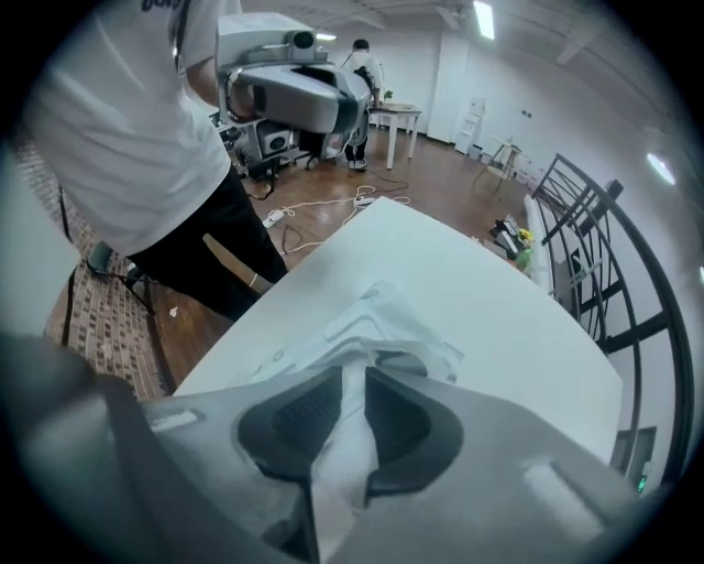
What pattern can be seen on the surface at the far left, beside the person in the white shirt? It has a brick pattern of many small rectangles.
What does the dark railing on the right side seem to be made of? The dark railing seems to be made of metal.
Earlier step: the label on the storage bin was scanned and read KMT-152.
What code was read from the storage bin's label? The storage bin's label read KMT-152.
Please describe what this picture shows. A gripper holds a thin, pale, crumpled material over a white table, while a person in a white shirt and dark trousers stands nearby holding a grey and white device and another person stands by a table in the background of a large room.
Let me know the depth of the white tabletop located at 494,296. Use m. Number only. 0.19
